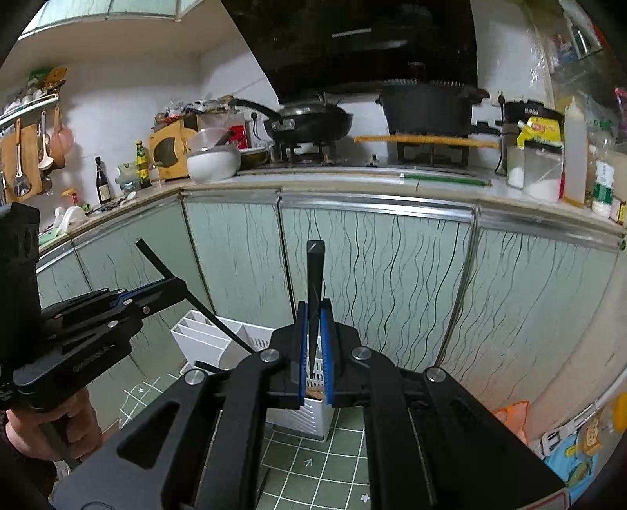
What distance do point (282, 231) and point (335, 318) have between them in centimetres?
28.2

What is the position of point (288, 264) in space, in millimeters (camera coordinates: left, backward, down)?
(62, -655, 37)

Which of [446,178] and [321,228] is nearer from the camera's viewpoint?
[446,178]

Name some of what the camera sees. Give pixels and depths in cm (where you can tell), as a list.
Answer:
- white utensil caddy [204,341]: 28.8 cm
- green-checked table [314,471]

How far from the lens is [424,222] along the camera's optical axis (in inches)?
16.95

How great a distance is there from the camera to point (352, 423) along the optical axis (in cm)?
32.7

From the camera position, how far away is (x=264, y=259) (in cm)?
69.2

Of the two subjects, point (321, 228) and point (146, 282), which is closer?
point (321, 228)

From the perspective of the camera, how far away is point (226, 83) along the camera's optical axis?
1.13 m

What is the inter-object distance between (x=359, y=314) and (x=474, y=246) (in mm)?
337

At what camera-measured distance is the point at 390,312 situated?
552mm

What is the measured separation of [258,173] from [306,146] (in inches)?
12.28

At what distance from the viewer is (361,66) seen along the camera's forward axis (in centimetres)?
72.1

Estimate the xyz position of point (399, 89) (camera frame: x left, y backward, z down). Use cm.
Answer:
(-24.7, -53.4, -45.2)

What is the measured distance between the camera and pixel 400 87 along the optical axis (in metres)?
0.53

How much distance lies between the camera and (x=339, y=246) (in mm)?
551

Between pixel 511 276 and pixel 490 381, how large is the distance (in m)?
0.34
